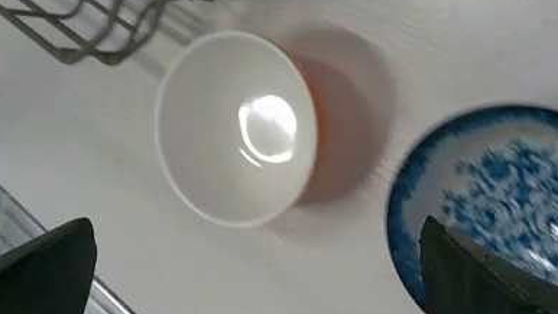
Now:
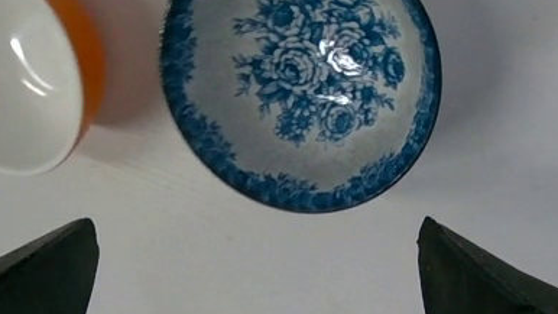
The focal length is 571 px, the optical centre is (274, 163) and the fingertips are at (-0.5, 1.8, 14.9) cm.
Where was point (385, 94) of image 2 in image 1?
out of view
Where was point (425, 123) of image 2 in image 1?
out of view
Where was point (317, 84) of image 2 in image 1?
[508, 236]
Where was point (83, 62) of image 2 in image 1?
[318, 150]
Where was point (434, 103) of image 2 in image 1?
out of view
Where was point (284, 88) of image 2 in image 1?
[476, 230]
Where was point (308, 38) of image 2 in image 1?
[515, 196]
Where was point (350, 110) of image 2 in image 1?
[533, 269]
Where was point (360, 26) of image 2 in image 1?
out of view
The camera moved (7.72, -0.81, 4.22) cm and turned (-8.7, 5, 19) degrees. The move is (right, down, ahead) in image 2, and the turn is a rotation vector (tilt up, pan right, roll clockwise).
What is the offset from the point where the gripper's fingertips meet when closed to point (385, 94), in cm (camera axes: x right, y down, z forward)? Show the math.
Same point in image 1: out of view, so can't triangulate
Depth by eye ≈ 25.5 cm
Right of the camera = (x - centre x) × depth / focal length = (385 - 274) × 25.5 / 571 = 5.0 cm
Down from the camera = (y - centre y) × depth / focal length = (94 - 163) × 25.5 / 571 = -3.1 cm
Offset = (right, down, depth) - fingertips = (5.0, -3.1, 25.5) - (-0.5, 1.8, 14.9) = (5.5, -4.9, 10.6) cm
Between the fingers? no
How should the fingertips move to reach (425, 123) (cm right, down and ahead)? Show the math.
Same point in image 1: out of view, so can't triangulate
Depth by eye ≈ 21.5 cm
Right of the camera = (x - centre x) × depth / focal length = (425 - 274) × 21.5 / 571 = 5.7 cm
Down from the camera = (y - centre y) × depth / focal length = (123 - 163) × 21.5 / 571 = -1.5 cm
Offset = (right, down, depth) - fingertips = (5.7, -1.5, 21.5) - (-0.5, 1.8, 14.9) = (6.2, -3.3, 6.6) cm
Between the fingers? no
